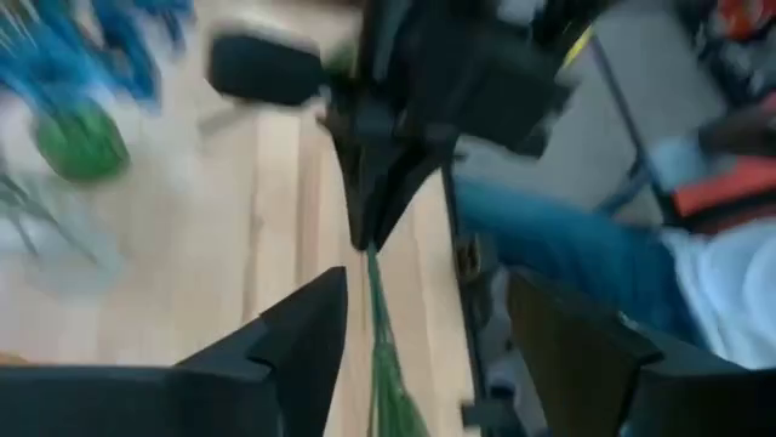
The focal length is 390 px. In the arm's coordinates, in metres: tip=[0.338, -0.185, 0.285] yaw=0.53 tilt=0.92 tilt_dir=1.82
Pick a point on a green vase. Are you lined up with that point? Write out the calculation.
Green vase: pixel (79, 141)
Spot straight below the gripper: (289, 399)
Error right in the picture ~ -0.215 m
Error up in the picture ~ 0.193 m
Picture right, in the arm's axes = (cos(yaw), sin(yaw)) = (cos(0.53), sin(0.53)) = (0.863, 0.506)
Picture up, in the arm's axes = (-sin(yaw), cos(yaw)) = (-0.506, 0.863)
Move = error right * picture right + error up * picture up = -0.215 * (0.863, 0.506) + 0.193 * (-0.506, 0.863) = (-0.283, 0.058) m
Target = tip + move = (0.338, -0.185) + (-0.283, 0.058) = (0.055, -0.127) m
Distance to move = sqrt((-0.283)**2 + 0.058**2) = 0.289 m
Lined up (within 0.02 m)? 0.289 >= 0.02, so no
